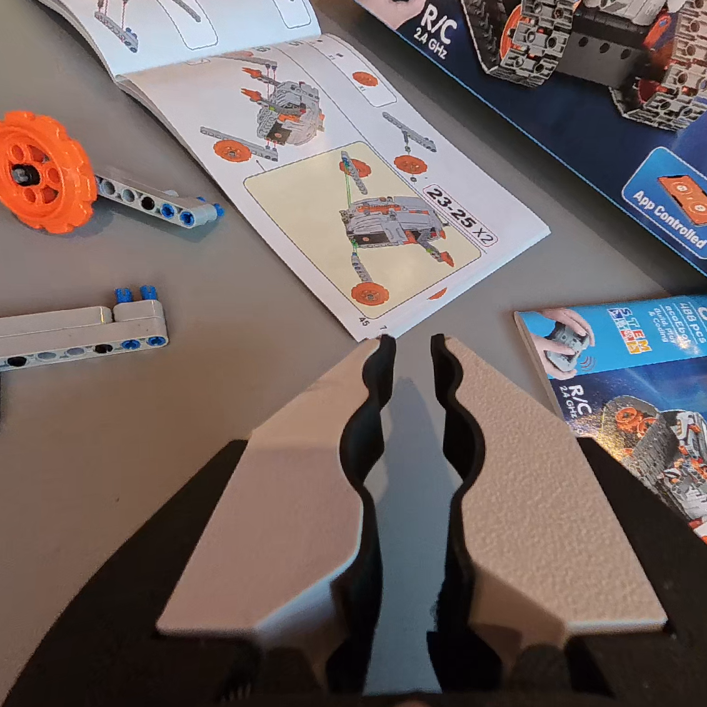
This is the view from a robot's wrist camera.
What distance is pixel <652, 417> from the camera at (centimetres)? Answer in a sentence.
It's about 19.5cm away.
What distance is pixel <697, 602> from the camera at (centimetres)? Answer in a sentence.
It's about 5.9cm away.
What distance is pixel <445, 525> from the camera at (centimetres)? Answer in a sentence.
It's about 16.5cm away.
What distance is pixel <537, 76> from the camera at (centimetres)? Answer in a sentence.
It's about 24.7cm away.
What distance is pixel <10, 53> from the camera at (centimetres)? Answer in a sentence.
It's about 26.8cm away.
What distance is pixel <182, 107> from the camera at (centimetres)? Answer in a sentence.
It's about 24.7cm away.
